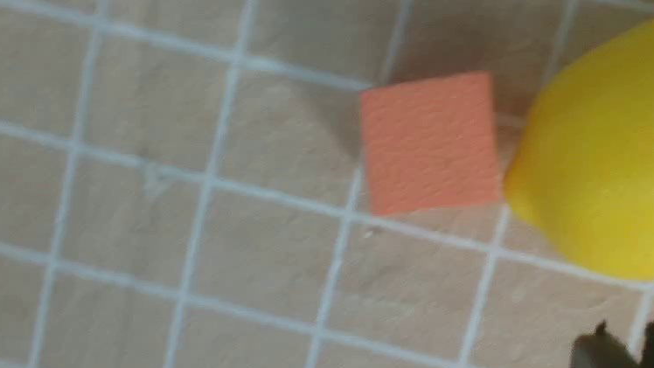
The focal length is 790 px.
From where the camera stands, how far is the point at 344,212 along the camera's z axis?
25.6 cm

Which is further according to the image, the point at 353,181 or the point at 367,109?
the point at 353,181

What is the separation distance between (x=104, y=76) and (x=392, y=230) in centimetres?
10.8

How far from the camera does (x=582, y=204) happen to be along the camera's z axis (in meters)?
0.192

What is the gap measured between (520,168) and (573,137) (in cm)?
2.1

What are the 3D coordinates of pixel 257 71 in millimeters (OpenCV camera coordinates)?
(-22, -36, 256)

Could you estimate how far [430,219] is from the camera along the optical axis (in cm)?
25.2

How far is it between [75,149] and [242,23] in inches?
2.81

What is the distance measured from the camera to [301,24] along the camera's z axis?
0.252 metres

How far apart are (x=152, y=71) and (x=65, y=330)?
0.096 m

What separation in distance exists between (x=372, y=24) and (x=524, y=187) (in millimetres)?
75

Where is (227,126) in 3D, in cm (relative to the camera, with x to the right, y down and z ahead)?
(-3.2, -1.9, 25.9)

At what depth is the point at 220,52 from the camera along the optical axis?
0.257 m

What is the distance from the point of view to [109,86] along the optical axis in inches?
10.38

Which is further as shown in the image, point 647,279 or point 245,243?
point 245,243

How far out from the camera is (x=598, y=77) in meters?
0.195

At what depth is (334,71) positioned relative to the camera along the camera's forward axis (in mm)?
252

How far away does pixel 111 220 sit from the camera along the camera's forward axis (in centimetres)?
26.8

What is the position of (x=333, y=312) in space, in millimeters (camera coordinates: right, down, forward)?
(2, 42, 260)

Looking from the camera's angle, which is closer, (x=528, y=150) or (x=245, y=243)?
(x=528, y=150)

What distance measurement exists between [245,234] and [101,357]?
0.068 m
